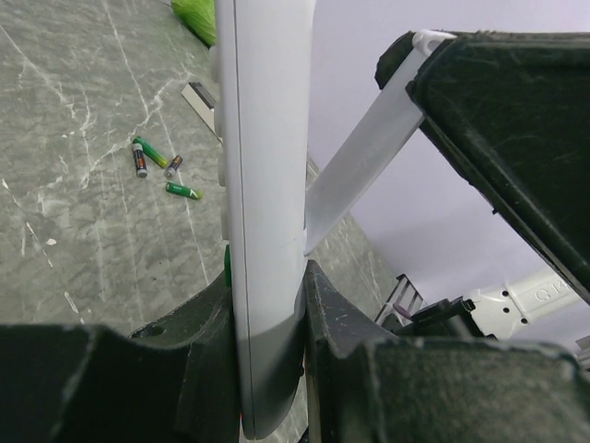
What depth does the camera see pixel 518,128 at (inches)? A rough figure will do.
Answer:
3 inches.
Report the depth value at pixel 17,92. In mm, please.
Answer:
329 millimetres.
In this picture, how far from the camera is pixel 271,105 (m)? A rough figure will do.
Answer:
0.07 metres.
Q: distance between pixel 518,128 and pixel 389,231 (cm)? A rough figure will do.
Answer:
75 centimetres.
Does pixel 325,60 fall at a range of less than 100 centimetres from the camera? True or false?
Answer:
True.
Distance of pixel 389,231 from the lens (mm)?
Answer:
795 millimetres.
